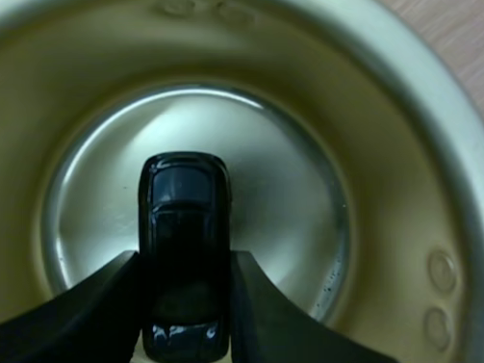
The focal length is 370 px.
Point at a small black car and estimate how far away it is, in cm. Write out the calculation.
Position in the image: (184, 189)
Opposite edges: (143, 259), (228, 259)
Apparent size = 228 - 143 = 85 px
True size ≈ 2.6 cm
Depth = focal length · true size / apparent size = 370 · 2.6 / 85 = 11.3 cm
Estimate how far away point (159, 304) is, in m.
0.113
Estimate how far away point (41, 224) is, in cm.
15.0
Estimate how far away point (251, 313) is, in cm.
7.3
